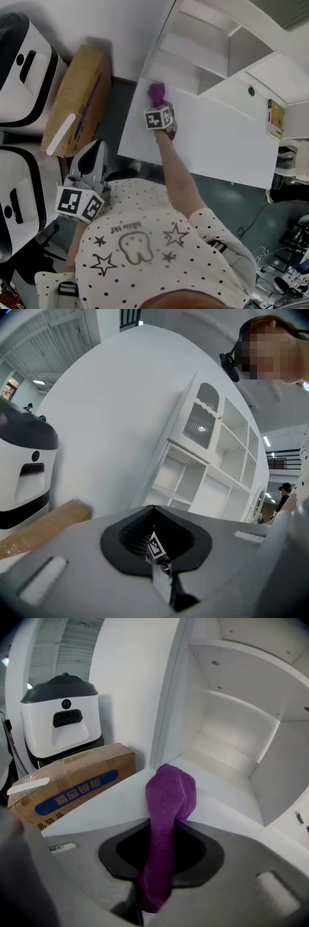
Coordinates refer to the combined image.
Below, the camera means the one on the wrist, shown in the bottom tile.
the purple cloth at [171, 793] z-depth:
10.4 cm
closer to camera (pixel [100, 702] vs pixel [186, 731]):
pixel [186, 731]
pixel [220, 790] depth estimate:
16.0 cm
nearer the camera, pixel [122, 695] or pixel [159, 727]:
pixel [159, 727]
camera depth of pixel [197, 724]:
25.5 cm
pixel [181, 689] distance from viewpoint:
11.3 cm
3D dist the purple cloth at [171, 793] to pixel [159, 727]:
11.5 cm
